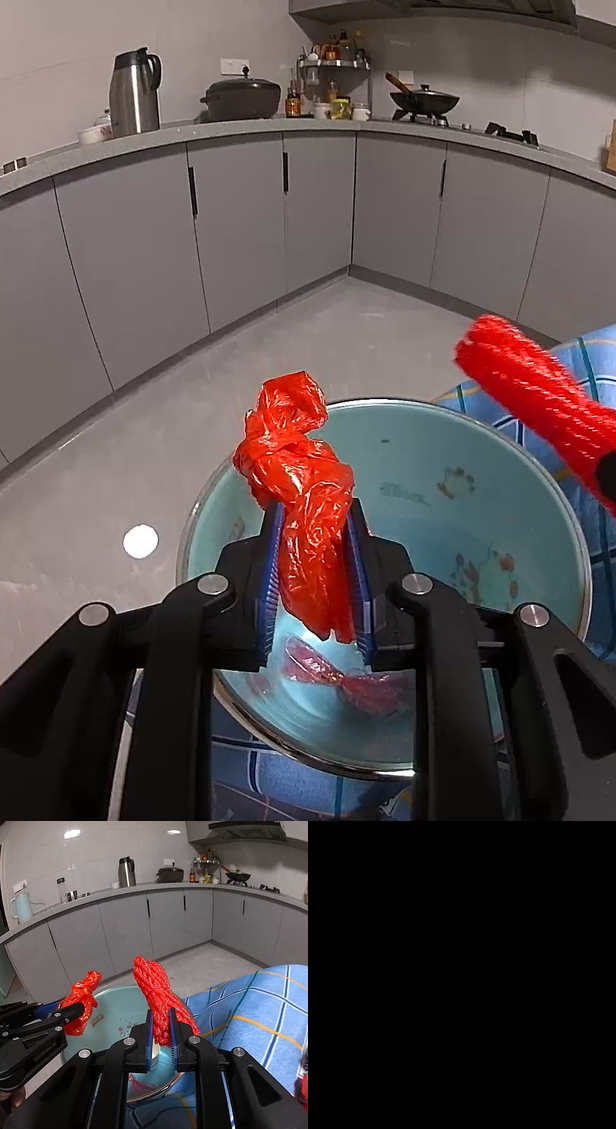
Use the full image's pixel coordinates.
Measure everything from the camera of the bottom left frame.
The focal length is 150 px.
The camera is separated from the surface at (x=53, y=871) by 934 mm.
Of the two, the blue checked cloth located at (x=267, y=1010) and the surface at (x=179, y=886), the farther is the surface at (x=179, y=886).
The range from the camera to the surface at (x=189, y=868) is 1670 mm.
